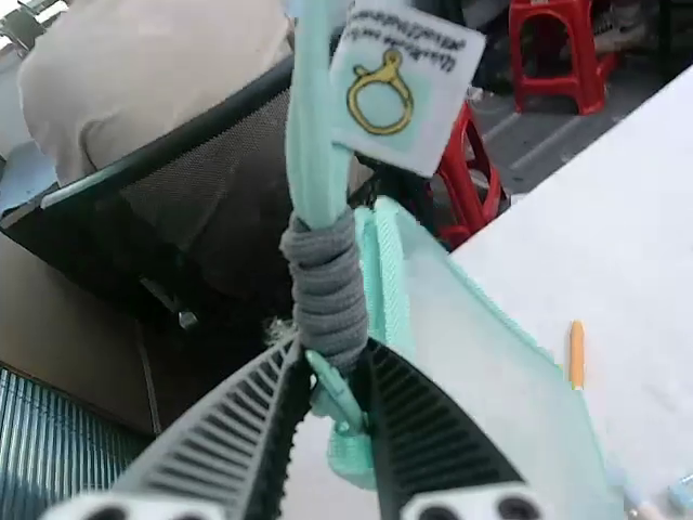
> Find which of point <217, 76> and point <517, 47> lies farther from the camera.
point <517, 47>
> how far away is point <217, 76> from point <52, 425>
(Unit: centimeters) Roughly is fine.
~75 cm
> Not the pixel distance, the real one: how far is point <508, 173> from point <517, 47> in centimeters? Roughly is fine.
~48 cm
> Measure how far point <113, 290> and point <135, 83> are from each other. (Unit: centimeters) Roughly is fine.
~89 cm
> Estimate depth: point <508, 173>. (Unit: centimeters) Roughly is fine.
~182 cm
> Is distance camera to point <52, 425> smaller than 200 cm? (yes/no)
yes
